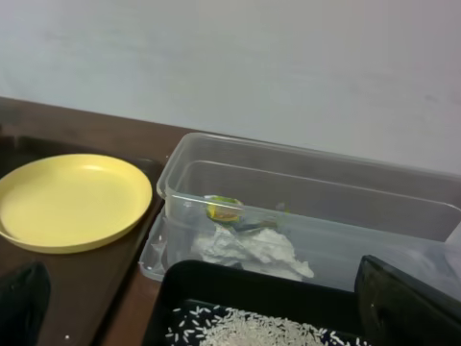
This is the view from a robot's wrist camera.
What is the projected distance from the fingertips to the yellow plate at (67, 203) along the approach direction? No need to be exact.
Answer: 26 cm
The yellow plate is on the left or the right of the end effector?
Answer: left
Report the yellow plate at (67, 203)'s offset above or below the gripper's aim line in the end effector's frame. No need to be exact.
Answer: 12 cm down
